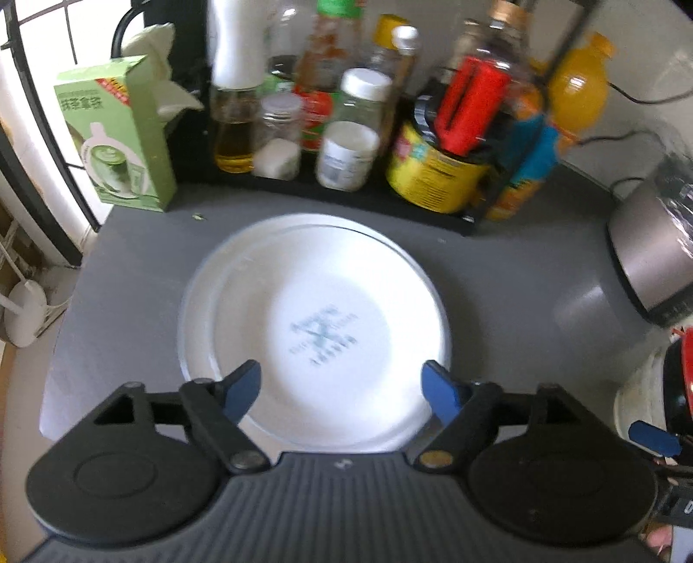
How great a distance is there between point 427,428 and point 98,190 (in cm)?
40.5

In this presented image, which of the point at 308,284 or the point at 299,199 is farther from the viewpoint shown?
the point at 299,199

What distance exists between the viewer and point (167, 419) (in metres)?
0.083

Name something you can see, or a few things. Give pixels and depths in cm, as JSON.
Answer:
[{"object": "grey counter", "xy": [142, 243], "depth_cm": 27.3}, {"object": "oil bottle", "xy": [233, 130], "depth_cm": 28.5}, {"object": "green box", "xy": [121, 135], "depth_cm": 20.7}, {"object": "red handle", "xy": [473, 106], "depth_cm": 23.5}, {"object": "black rack", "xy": [347, 200], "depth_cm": 34.6}]

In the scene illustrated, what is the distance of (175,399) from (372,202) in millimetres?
302

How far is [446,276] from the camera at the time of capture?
0.340 meters

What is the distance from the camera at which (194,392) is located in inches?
3.37

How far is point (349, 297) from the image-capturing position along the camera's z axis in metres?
0.283

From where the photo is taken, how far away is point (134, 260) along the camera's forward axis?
0.861ft

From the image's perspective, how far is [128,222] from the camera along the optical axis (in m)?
0.279

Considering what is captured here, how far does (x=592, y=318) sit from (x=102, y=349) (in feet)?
1.965

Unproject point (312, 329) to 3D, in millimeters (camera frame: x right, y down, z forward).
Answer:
(-25, 35, 261)

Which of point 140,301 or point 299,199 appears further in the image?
point 299,199

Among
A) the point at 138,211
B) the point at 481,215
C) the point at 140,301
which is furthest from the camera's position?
the point at 481,215

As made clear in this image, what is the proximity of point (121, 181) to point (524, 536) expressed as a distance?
365 millimetres

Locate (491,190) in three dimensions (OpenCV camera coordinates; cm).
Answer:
(16.1, -10.6, 31.4)

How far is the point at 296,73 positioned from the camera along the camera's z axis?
0.905ft

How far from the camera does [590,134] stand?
1.334 ft
